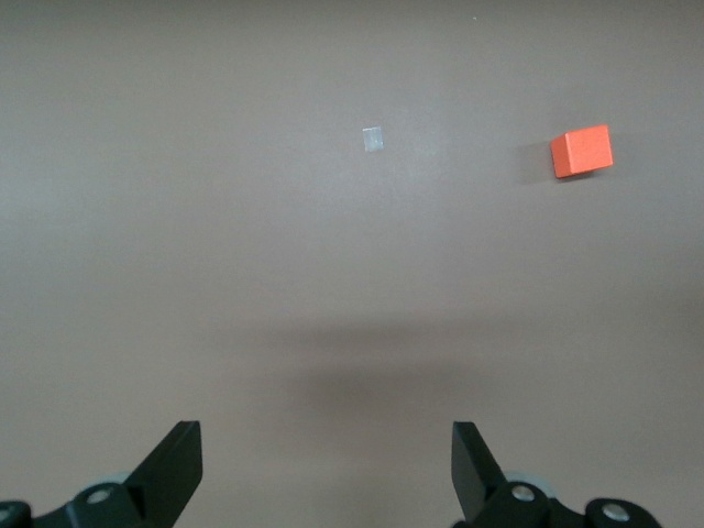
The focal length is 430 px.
The photo places the point at (640,340) at a depth of 0.556 meters.
The photo places the point at (549,349) at a depth of 0.566 meters.
The photo places the point at (680,263) at a depth of 0.543 meters.
The photo places the point at (202,37) at a depth of 0.557 meters.
The photo places the point at (343,111) at a depth of 0.554 meters.
The photo places the point at (374,477) at a depth of 0.601 meters.
From where the picture was taken, the point at (541,124) is about 0.538 meters away.
The estimated distance from the point at (202,37) to the point at (343,111) is 0.211 meters.
